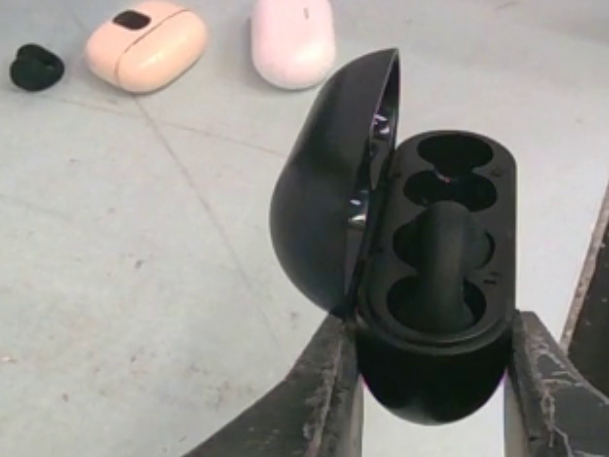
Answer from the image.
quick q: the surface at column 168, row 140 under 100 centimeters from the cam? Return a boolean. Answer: True
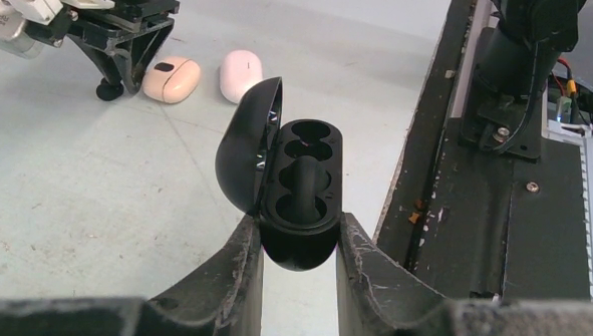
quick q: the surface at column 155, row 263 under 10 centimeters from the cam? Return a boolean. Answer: False
